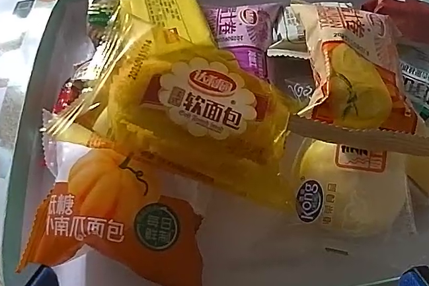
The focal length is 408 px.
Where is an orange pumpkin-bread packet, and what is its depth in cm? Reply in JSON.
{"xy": [112, 224], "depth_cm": 17.1}
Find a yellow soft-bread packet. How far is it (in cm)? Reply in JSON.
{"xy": [198, 112], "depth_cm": 16.7}
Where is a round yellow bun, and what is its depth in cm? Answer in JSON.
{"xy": [350, 195], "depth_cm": 18.5}
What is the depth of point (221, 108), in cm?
17.0
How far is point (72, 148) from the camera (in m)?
0.186
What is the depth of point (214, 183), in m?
0.176
